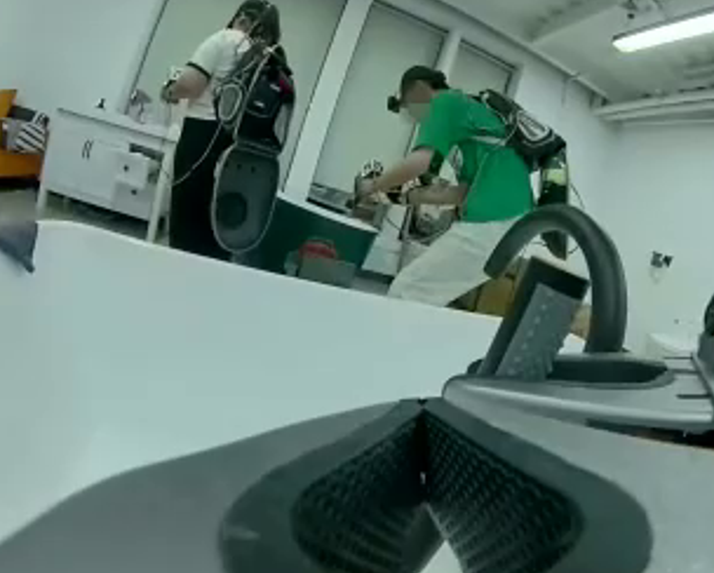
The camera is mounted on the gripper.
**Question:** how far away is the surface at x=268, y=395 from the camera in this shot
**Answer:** Approx. 0.460 m

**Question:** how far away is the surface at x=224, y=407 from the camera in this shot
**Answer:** Approx. 0.417 m

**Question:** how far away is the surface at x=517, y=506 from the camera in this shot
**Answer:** Approx. 0.076 m

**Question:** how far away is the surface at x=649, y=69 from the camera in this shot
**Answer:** Approx. 2.349 m

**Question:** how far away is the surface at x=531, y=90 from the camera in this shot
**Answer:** Approx. 3.055 m

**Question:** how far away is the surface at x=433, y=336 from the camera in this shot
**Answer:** Approx. 0.772 m

